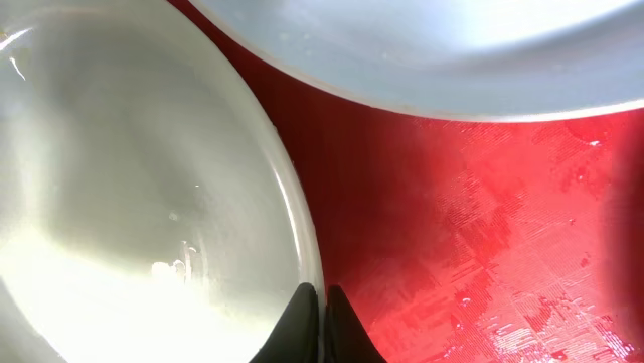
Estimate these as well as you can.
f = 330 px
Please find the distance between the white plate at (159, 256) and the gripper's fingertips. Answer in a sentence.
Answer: Distance is 6.3 cm.
